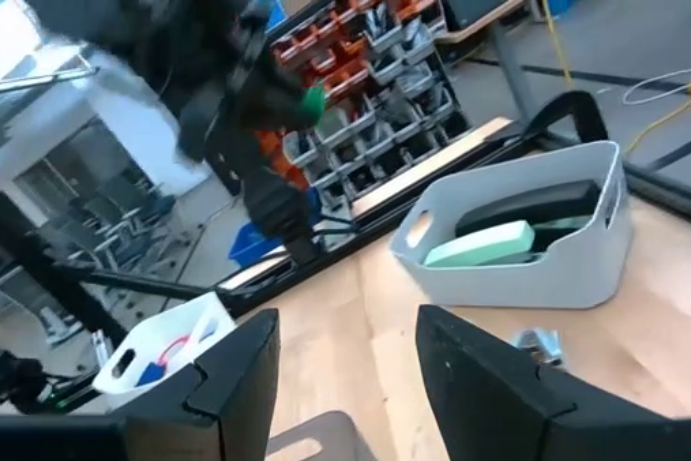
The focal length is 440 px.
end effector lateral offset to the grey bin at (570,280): 0.202 meters right.
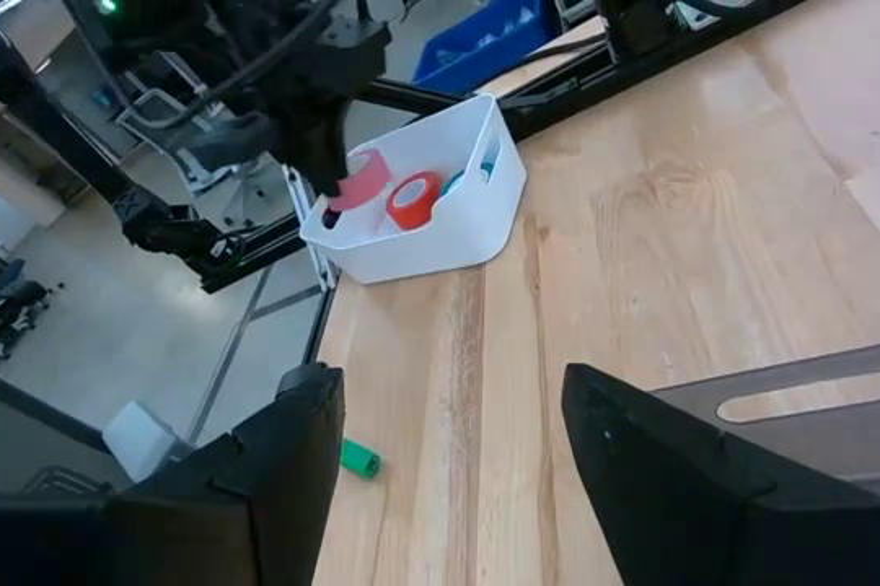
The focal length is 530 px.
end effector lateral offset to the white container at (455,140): 0.041 meters right.
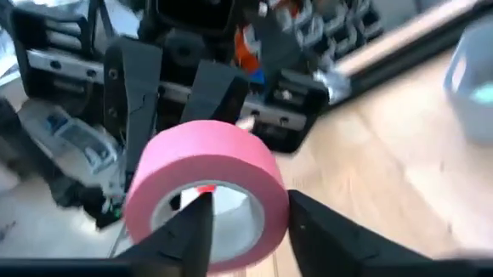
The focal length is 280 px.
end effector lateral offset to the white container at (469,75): 0.299 meters right.
